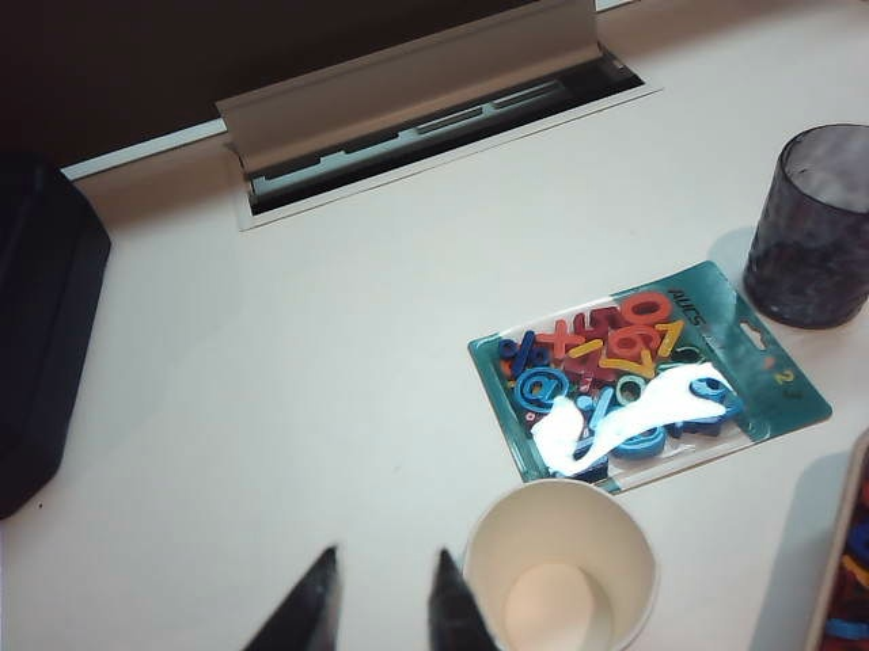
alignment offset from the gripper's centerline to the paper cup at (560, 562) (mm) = 66 to the right, 178 down
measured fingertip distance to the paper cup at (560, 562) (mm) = 244
